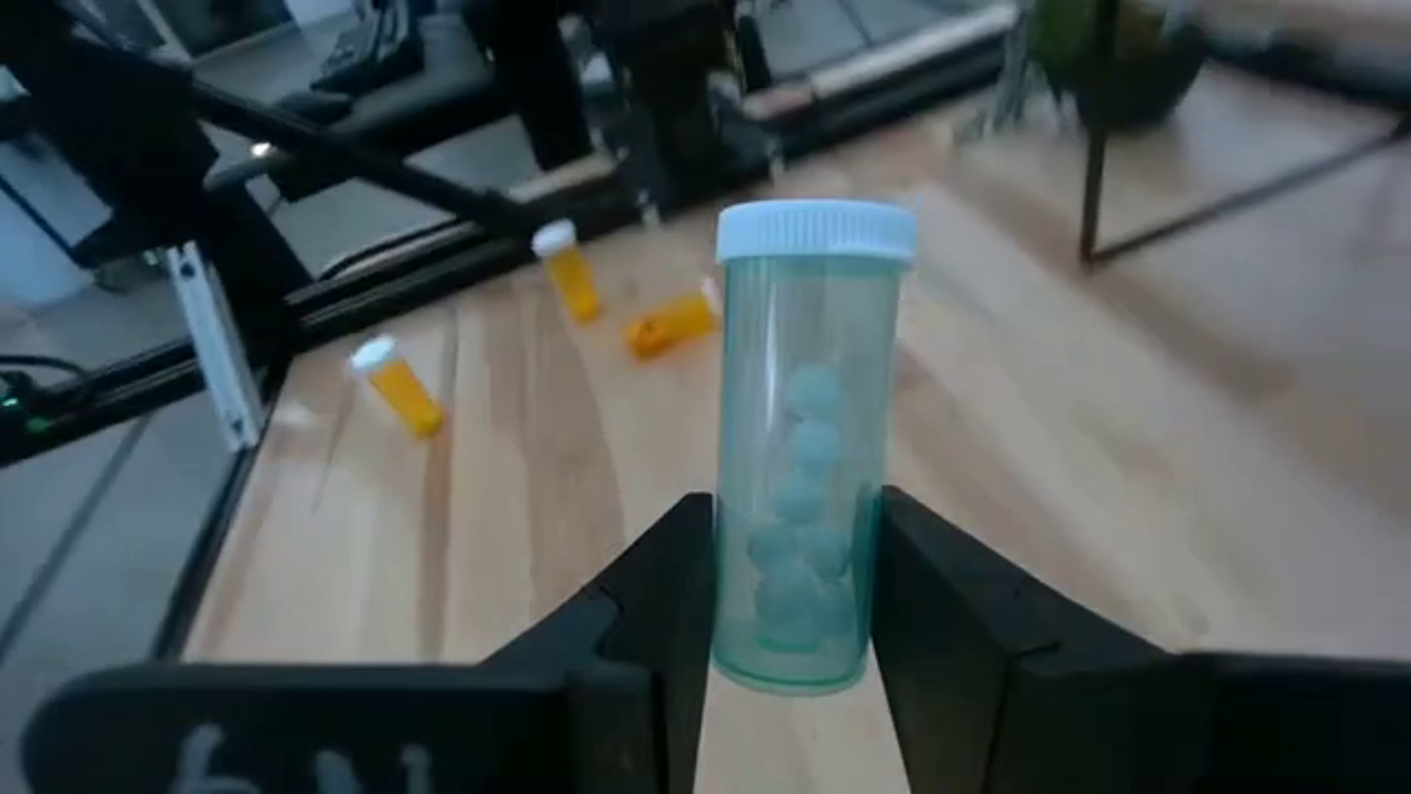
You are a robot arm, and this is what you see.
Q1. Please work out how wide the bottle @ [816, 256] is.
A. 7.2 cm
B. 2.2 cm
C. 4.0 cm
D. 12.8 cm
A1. B

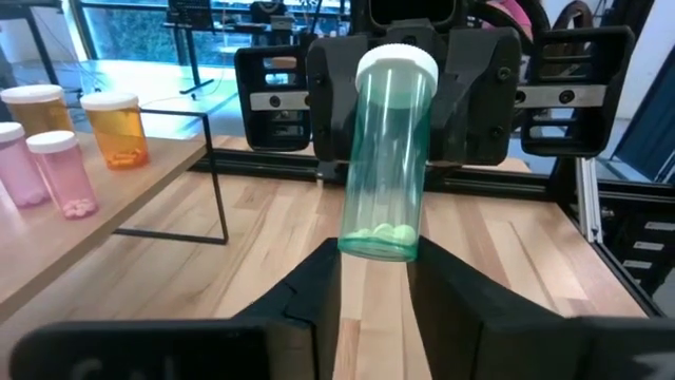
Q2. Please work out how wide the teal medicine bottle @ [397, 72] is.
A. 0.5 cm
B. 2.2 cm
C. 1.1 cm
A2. B

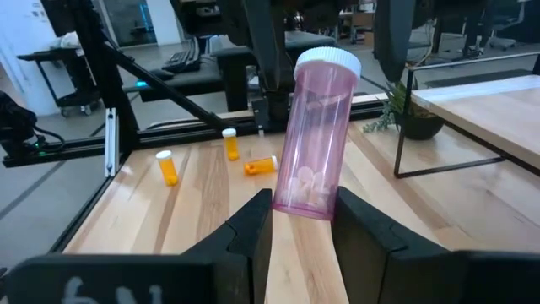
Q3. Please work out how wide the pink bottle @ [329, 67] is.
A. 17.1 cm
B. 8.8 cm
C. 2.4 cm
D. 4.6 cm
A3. C

